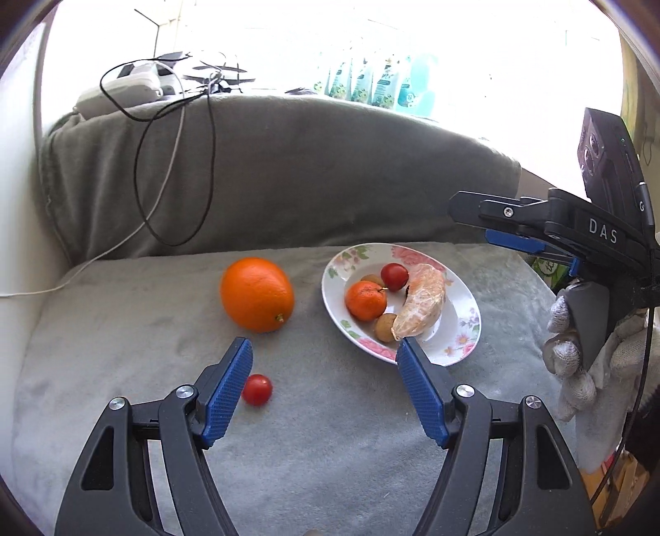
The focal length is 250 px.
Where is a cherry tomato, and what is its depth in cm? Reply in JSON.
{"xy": [258, 389], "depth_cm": 16.6}
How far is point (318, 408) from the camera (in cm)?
17.8
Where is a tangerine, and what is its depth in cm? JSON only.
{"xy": [255, 289], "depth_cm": 19.5}
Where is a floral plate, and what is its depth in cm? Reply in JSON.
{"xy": [452, 337], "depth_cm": 22.8}
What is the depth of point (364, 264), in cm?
29.6
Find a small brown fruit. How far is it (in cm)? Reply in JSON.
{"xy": [383, 324], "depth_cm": 22.3}
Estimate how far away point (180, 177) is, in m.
0.244
